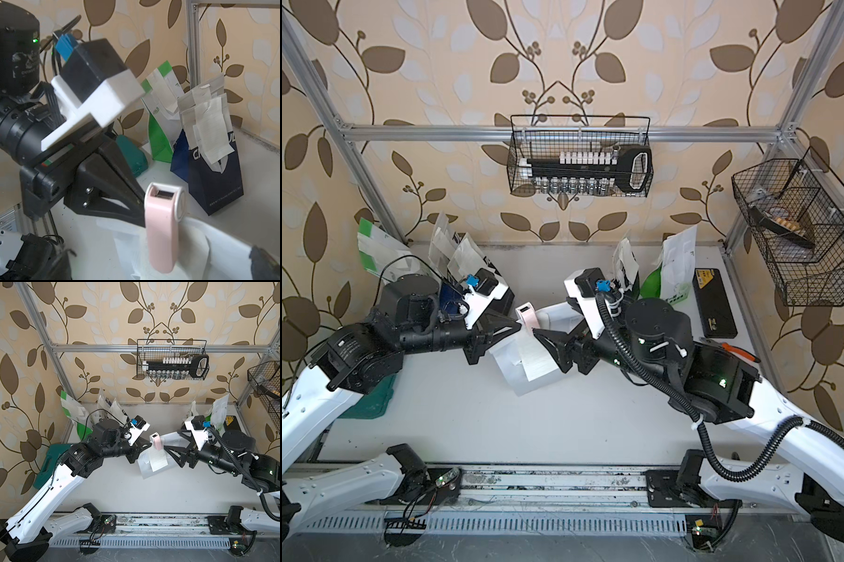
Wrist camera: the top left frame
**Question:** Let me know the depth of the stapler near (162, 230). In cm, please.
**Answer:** 16.7 cm

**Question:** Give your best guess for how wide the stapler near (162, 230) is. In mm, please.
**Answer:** 27 mm

